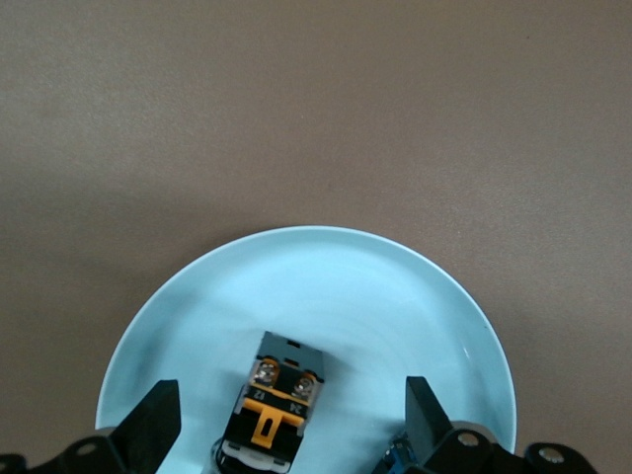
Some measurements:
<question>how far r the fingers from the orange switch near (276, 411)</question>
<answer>0.7 inches</answer>
